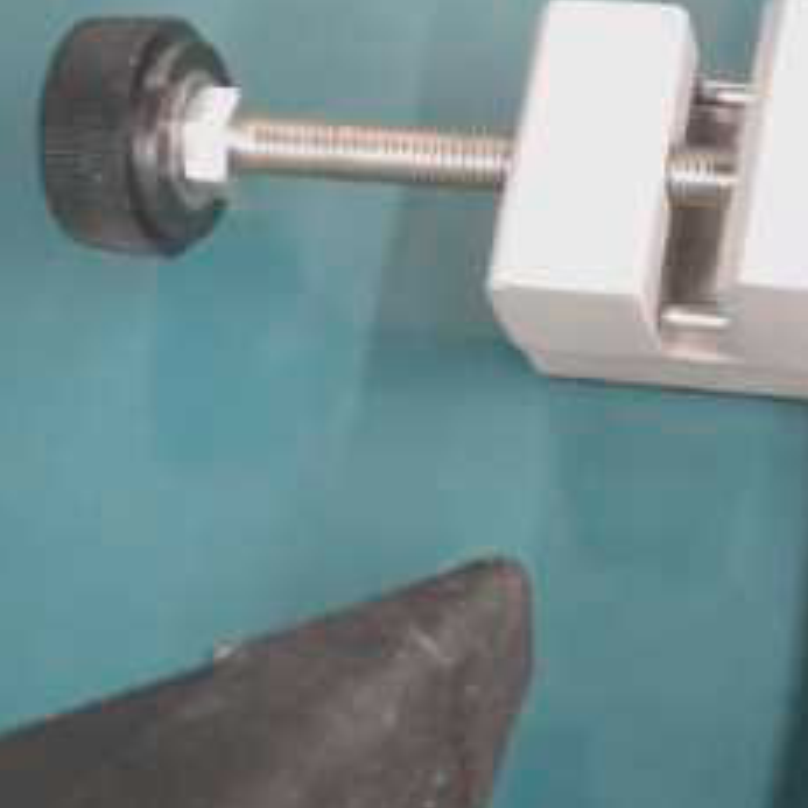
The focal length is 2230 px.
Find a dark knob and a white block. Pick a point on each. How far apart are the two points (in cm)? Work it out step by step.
Dark knob: at (124, 71), depth ≈ 16.5 cm
White block: at (575, 278), depth ≈ 16.1 cm
Difference across the image ≈ 3.7 cm
Depth difference = 16.5 - 16.1 = 0.4 cm
Straight-line distance = √(difference across the image² + depth difference²) = √(3.7² + 0.4²) = 3.7 cm
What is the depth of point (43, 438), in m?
0.18
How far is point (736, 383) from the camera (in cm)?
17.2
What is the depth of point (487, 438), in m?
0.18
